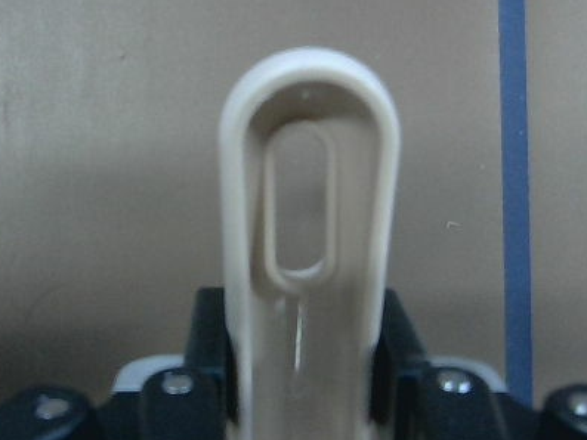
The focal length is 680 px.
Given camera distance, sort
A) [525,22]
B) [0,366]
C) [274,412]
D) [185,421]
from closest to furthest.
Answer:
[185,421] < [274,412] < [0,366] < [525,22]

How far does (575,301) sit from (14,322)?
0.634 ft

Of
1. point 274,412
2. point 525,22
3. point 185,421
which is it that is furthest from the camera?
point 525,22

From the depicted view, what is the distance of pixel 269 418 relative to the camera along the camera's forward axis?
0.545ft

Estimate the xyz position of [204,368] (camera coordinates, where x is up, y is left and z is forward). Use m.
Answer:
(-0.026, 0.015, 0.119)

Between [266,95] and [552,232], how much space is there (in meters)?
0.157

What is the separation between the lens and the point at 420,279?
0.242m

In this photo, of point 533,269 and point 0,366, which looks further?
point 533,269

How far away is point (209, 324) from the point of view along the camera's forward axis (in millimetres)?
137

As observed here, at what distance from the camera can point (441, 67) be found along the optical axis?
0.789 feet

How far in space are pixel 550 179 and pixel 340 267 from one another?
12.4cm

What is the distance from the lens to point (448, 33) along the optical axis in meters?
0.241

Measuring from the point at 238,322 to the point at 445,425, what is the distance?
49 mm

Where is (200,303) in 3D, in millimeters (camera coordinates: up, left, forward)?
(-18, 20, 144)

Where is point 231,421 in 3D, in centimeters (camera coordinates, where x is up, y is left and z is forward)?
(-4.0, 1.2, 13.7)

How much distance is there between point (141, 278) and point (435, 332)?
0.103 metres

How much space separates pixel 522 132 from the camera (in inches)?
9.66

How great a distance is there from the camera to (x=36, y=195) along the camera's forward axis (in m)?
0.224

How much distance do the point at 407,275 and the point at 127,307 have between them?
0.096 meters

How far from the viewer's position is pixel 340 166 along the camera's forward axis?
150 mm

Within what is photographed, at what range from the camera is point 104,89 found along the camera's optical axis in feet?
0.740

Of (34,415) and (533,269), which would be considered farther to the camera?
(533,269)
